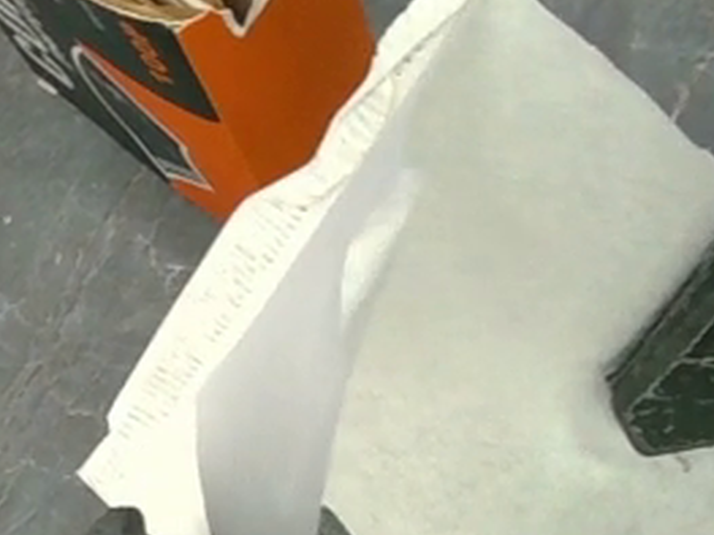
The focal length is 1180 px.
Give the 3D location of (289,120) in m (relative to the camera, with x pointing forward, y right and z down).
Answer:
(0.322, -0.019, -0.039)

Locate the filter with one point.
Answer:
(525, 411)

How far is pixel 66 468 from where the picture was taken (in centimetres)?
36.9

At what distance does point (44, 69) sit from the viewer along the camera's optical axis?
40.3cm

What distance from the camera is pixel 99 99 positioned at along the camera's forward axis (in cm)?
37.6

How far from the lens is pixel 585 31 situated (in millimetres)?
399

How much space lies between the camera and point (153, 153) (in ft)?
1.257

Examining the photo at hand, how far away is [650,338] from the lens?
0.496 feet

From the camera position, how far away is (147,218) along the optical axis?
40.2 centimetres

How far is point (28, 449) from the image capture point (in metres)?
0.374
